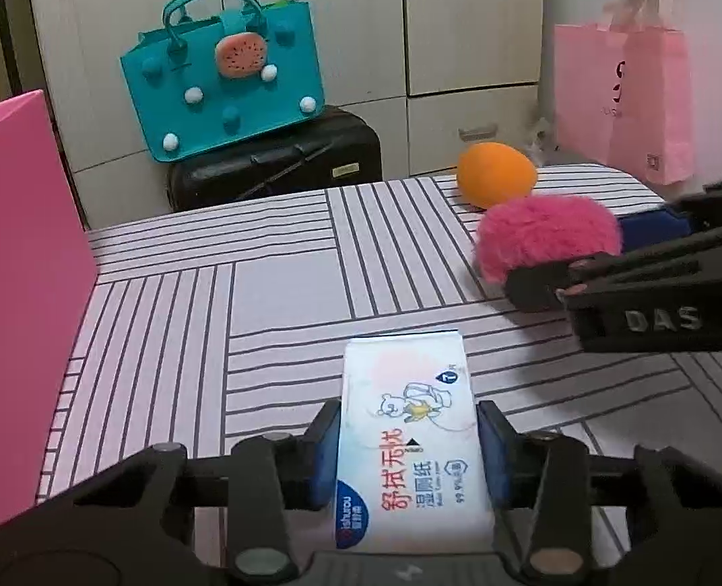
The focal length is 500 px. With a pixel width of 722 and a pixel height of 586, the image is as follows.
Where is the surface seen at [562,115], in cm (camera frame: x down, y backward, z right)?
(-36.0, -90.7, 39.8)

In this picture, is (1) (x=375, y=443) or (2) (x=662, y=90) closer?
(1) (x=375, y=443)

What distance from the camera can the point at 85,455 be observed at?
0.16 m

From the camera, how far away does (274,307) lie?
22.9 centimetres

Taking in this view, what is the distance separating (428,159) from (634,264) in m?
1.03

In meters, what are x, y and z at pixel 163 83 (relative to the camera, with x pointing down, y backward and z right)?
(-0.313, -0.668, -0.301)

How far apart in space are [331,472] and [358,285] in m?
0.12

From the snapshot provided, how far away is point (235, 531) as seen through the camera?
2.73 inches

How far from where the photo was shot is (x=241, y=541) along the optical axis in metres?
0.07

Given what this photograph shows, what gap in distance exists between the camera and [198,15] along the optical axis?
768 millimetres

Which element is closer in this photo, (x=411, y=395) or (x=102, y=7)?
(x=411, y=395)

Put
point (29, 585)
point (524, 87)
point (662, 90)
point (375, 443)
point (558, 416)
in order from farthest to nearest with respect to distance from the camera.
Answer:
point (524, 87) > point (662, 90) > point (558, 416) > point (375, 443) > point (29, 585)

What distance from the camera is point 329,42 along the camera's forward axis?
0.89 meters

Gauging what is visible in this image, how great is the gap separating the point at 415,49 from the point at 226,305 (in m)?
0.90

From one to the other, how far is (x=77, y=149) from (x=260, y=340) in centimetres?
84.4

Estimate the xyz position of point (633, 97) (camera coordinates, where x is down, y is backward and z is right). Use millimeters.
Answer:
(-337, -715, 454)

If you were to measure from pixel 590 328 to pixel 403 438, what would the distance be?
0.06 meters

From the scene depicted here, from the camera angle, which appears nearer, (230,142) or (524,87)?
(230,142)

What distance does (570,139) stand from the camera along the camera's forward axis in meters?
0.91

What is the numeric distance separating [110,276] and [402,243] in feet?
0.54

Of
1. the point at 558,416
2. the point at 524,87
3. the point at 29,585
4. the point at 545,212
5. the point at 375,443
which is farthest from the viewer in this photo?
the point at 524,87

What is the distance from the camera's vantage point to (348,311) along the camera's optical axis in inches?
8.79

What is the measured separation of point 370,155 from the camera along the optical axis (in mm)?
819
